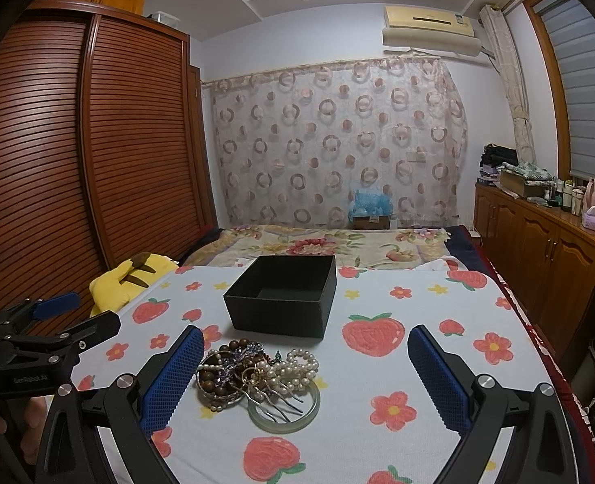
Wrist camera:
> how far away is the metal hair comb @ column 275, row 401 from the jewelry @ column 249, row 373
Answer in a sentence.
A string stretched from the jewelry @ column 249, row 373 to the metal hair comb @ column 275, row 401 would measure 1.6 inches.
> Is the curtain @ column 336, row 143 at a shallower depth than the metal hair comb @ column 275, row 401?
No.
> For this image, determine the depth of the jewelry @ column 249, row 373. Answer in a sentence.
In this image, the depth of the jewelry @ column 249, row 373 is roughly 9.0 inches.
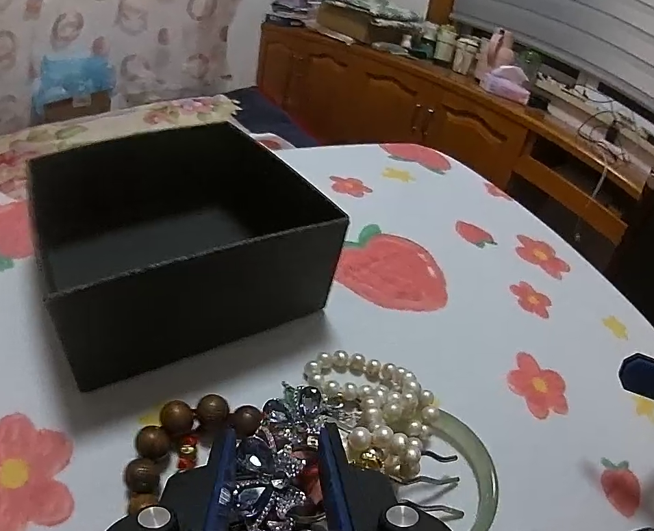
> how far away is the jewelled brooch @ column 274, row 482 from the spot at pixel column 379, row 6
Answer in a sentence.
A string stretched from the spot at pixel column 379, row 6 to the jewelled brooch @ column 274, row 482 would measure 72.1 inches.
> Is the jewelled brooch @ column 274, row 482 at a shallower depth than the spot at pixel column 88, row 214?
Yes.
> For this image, determine the depth of the spot at pixel column 441, row 1. Answer in a sentence.
In this image, the depth of the spot at pixel column 441, row 1 is roughly 65.0 inches.
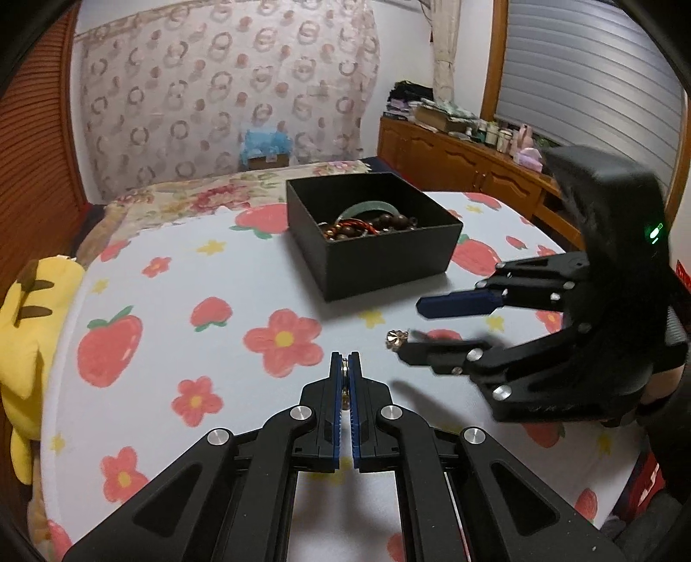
> how far away is the strawberry-and-flower cloth @ column 215, row 268 from the spot at pixel column 379, row 94
Answer in a sentence.
A string stretched from the spot at pixel column 379, row 94 to the strawberry-and-flower cloth @ column 215, row 268 would measure 90.3 inches.
> Is the cluttered wooden sideboard @ column 467, row 156 at a shallower depth than the strawberry-and-flower cloth @ column 215, row 268?
No.
> For this image, determine the depth of the black box @ column 388, row 259. Answer in a sentence.
In this image, the depth of the black box @ column 388, row 259 is roughly 8.0 inches.
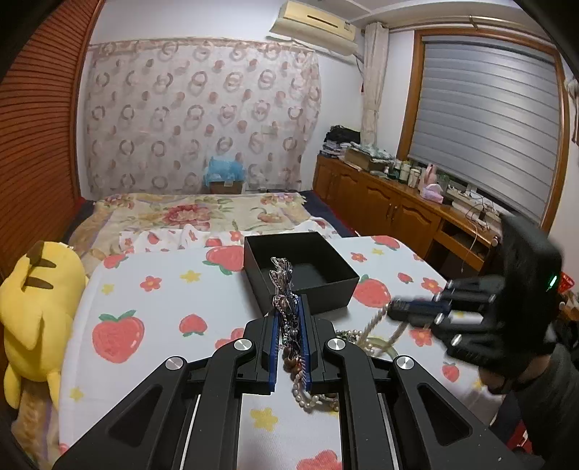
> how far away is the strawberry-print tablecloth @ column 152, row 307 from the silver crystal hair comb @ column 282, row 278
Answer in a sentence.
A string stretched from the silver crystal hair comb @ column 282, row 278 to the strawberry-print tablecloth @ column 152, row 307 would measure 9.2 inches.
> Is the open black box @ column 300, row 267 at a shallower depth than the bed @ column 188, row 213?
Yes.
> For this image, determine the depth of the silver crystal hair comb @ column 282, row 278. Answer in a sentence.
In this image, the depth of the silver crystal hair comb @ column 282, row 278 is roughly 4.8 inches.
